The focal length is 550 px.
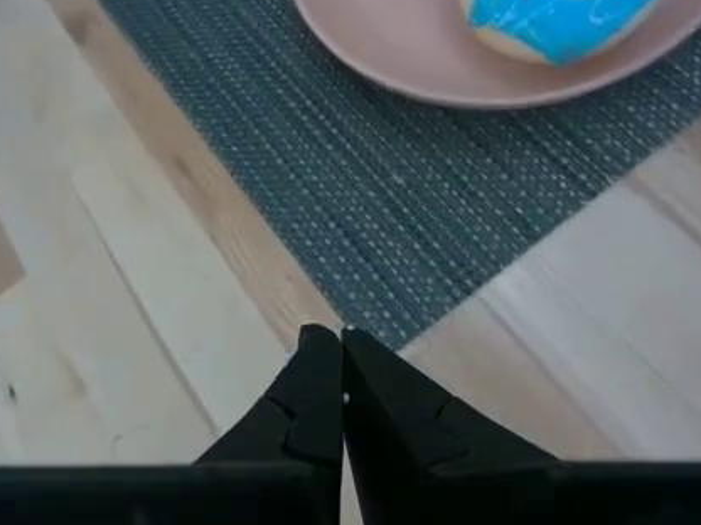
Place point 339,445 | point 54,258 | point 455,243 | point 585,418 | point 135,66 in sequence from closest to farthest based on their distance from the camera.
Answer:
point 339,445 < point 585,418 < point 455,243 < point 54,258 < point 135,66

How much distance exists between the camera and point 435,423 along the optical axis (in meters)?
0.07

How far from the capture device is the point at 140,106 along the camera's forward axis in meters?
0.28

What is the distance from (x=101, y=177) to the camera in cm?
27.2

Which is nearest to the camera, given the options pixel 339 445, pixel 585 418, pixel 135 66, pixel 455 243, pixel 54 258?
pixel 339 445

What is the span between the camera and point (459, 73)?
0.25 meters

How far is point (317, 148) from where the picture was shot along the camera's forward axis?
26.1cm

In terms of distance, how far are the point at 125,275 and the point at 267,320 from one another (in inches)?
2.98

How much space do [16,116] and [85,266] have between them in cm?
10.8

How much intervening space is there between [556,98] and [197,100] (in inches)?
6.68

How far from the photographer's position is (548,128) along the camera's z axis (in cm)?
25.0

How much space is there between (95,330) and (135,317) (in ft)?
0.07

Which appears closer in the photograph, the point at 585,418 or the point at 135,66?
the point at 585,418

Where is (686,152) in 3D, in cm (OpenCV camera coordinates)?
(13.7, -4.5, 24.0)

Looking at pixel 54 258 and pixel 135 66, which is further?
pixel 135 66

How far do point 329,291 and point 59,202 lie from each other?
0.15 meters

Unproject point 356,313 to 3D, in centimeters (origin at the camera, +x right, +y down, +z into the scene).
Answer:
(0.2, 2.2, 23.7)

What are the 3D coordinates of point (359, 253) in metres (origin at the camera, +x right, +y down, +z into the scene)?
(0.003, -0.004, 0.245)

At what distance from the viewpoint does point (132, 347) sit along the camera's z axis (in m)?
0.24

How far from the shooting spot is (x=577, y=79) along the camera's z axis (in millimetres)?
231

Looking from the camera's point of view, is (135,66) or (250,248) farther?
(135,66)

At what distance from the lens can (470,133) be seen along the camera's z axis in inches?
10.00

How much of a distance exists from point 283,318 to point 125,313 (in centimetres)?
7.8
